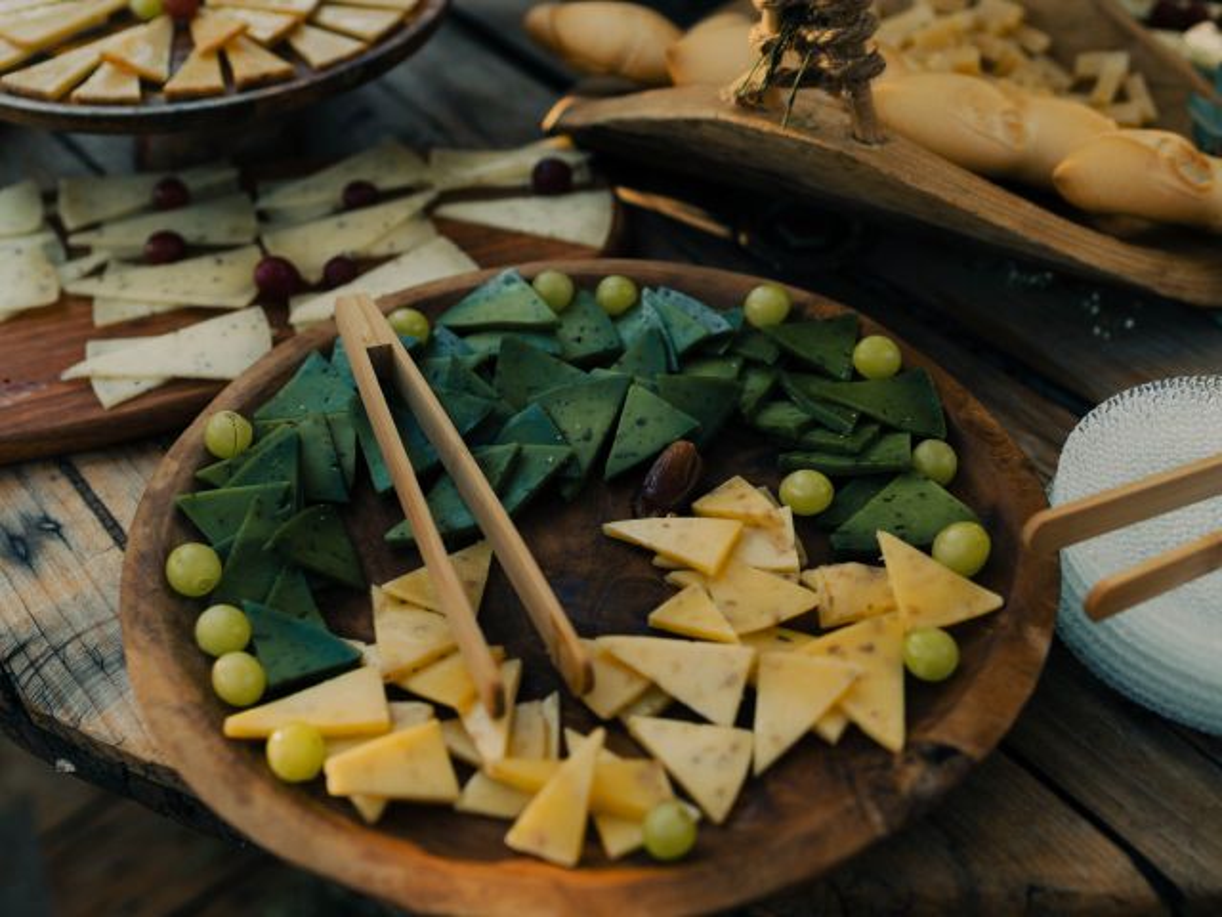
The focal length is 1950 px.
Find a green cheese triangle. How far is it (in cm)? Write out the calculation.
Location: (902, 514)
Edges: (833, 535), (959, 501)
Size in pixels = sqrt((959 - 833)^2 + (535 - 501)^2) = 131 px
Physical size ≈ 6.0 cm
Distance = focal length * physical size / size in pixels = 1950 * 6.0 / 131 = 89.3 cm
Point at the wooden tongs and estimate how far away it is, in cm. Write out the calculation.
Location: (478, 497)
Edges: (344, 298), (573, 692)
Size in pixels = sqrt((573 - 344)^2 + (692 - 298)^2) = 456 px
Physical size ≈ 19.6 cm
Distance = focal length * physical size / size in pixels = 1950 * 19.6 / 456 = 83.8 cm
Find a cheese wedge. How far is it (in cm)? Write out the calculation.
Location: (189, 350)
Edges: (62, 377), (270, 335)
Size in pixels = sqrt((270 - 62)^2 + (377 - 335)^2) = 212 px
Physical size ≈ 11.3 cm
Distance = focal length * physical size / size in pixels = 1950 * 11.3 / 212 = 103.9 cm
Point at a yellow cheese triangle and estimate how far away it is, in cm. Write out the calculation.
Location: (321, 709)
Edges: (226, 725), (384, 698)
Size in pixels = sqrt((384 - 226)^2 + (725 - 698)^2) = 160 px
Physical size ≈ 6.6 cm
Distance = focal length * physical size / size in pixels = 1950 * 6.6 / 160 = 80.4 cm
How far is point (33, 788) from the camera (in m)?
1.375
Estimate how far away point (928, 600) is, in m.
0.842
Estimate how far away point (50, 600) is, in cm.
94.5
